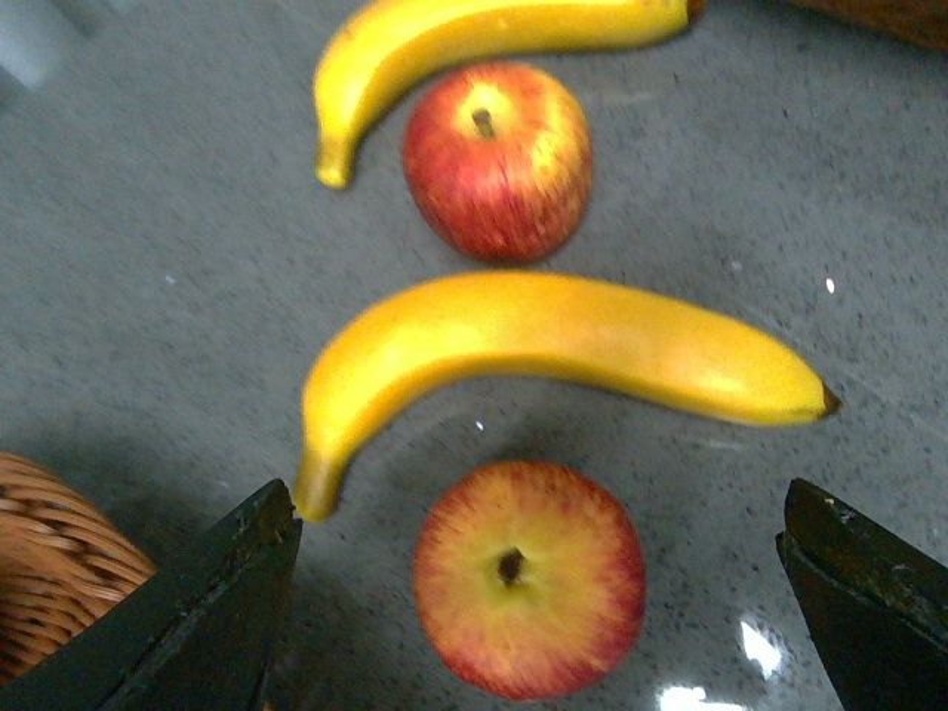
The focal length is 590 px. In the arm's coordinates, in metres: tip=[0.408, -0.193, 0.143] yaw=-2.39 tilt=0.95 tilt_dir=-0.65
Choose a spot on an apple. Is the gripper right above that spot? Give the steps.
Apple: at (528, 576)
Going straight down, the gripper lands at: (554, 534)
Gap right in the picture ≈ -0.007 m
Gap up in the picture ≈ -0.011 m
Picture right, in the arm's axes = (cos(yaw), sin(yaw)) = (cos(-2.39), sin(-2.39)) = (-0.731, -0.683)
Picture up, in the arm's axes = (-sin(yaw), cos(yaw)) = (0.683, -0.731)
Move = gap right × picture right + gap up × picture up = -0.007 × (-0.731, -0.683) + (-0.011) × (0.683, -0.731) = (-0.002, 0.013) m
Goal = tip + move = (0.408, -0.193) + (-0.002, 0.013) = (0.406, -0.180) m
Distance to move = √((-0.002)² + 0.013²) = 0.013 m
Lined up (within 0.02 m)? 0.013 < 0.02, so yes
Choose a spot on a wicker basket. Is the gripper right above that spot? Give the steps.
Wicker basket: at (70, 566)
Going straight down, the gripper lands at: (554, 534)
Gap right in the picture ≈ -0.143 m
Gap up in the picture ≈ -0.008 m
Picture right, in the arm's axes = (cos(yaw), sin(yaw)) = (cos(-2.39), sin(-2.39)) = (-0.731, -0.683)
Picture up, in the arm's axes = (-sin(yaw), cos(yaw)) = (0.683, -0.731)
Move = gap right × picture right + gap up × picture up = -0.143 × (-0.731, -0.683) + (-0.008) × (0.683, -0.731) = (0.099, 0.104) m
Goal = tip + move = (0.408, -0.193) + (0.099, 0.104) = (0.507, -0.089) m
Distance to move = √(0.099² + 0.104²) = 0.144 m
Lined up (within 0.02 m)? 0.144 ≥ 0.02, so no
